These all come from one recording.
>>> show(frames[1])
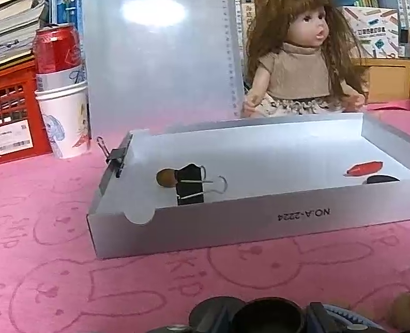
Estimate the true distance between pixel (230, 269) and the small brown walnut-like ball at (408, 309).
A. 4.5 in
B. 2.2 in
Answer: A. 4.5 in
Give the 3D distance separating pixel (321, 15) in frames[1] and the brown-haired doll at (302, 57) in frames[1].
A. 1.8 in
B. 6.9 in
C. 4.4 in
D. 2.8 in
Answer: D. 2.8 in
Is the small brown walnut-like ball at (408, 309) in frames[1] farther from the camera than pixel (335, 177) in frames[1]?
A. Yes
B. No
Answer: B. No
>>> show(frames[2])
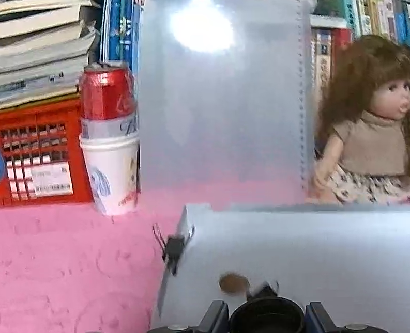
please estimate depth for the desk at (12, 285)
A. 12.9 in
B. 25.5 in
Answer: A. 12.9 in
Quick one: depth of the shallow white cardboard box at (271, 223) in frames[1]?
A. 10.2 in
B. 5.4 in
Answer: A. 10.2 in
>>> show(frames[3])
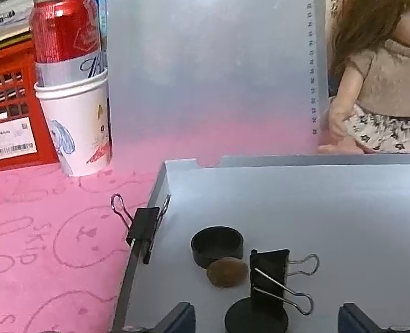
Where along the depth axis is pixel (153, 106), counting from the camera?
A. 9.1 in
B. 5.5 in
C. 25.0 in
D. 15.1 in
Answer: D. 15.1 in
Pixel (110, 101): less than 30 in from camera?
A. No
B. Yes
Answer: B. Yes
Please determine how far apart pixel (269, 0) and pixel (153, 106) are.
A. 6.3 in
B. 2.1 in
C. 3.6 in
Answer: A. 6.3 in
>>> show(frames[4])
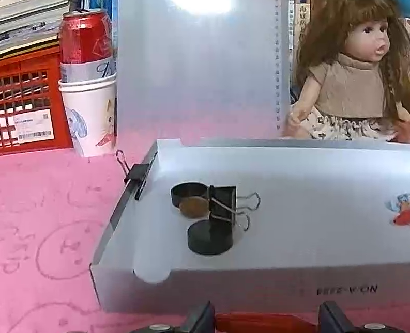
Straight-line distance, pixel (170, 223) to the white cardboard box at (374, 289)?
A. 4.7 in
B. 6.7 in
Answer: B. 6.7 in
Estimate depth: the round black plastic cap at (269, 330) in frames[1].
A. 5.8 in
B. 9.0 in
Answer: A. 5.8 in
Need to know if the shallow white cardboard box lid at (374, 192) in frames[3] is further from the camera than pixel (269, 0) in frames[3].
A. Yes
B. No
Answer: B. No
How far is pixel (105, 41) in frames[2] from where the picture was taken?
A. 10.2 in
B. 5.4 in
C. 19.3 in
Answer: C. 19.3 in
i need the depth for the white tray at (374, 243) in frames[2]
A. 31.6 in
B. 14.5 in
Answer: B. 14.5 in
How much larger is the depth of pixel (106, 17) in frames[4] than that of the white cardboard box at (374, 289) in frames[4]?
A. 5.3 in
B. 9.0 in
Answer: B. 9.0 in
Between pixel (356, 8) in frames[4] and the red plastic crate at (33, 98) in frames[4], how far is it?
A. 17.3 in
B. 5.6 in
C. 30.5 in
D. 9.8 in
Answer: A. 17.3 in
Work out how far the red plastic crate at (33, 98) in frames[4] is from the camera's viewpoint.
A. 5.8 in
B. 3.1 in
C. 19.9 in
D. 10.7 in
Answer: C. 19.9 in
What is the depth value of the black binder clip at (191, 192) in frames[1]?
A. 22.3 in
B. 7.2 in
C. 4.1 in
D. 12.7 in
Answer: D. 12.7 in
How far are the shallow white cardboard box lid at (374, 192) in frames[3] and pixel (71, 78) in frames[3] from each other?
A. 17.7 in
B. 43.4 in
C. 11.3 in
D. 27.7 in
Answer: C. 11.3 in
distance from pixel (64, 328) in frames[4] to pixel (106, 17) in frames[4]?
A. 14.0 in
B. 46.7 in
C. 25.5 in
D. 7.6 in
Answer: A. 14.0 in
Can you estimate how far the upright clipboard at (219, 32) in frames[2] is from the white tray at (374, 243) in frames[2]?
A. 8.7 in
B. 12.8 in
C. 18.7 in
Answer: B. 12.8 in
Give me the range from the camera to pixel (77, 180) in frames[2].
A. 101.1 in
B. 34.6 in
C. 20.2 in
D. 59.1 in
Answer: C. 20.2 in
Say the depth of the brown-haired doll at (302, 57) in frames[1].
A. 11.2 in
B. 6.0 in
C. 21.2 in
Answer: C. 21.2 in
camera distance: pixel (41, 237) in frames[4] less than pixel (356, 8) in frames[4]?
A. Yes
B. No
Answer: A. Yes
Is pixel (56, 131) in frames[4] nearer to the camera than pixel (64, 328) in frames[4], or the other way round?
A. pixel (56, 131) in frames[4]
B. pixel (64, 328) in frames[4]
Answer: B. pixel (64, 328) in frames[4]
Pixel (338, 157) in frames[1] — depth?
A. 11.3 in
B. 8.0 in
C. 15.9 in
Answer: C. 15.9 in
